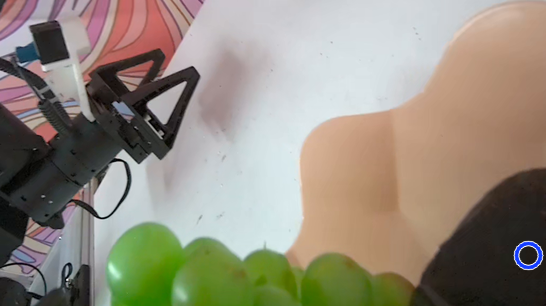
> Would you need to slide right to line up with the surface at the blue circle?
yes
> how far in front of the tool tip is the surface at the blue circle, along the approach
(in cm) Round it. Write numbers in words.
two centimetres
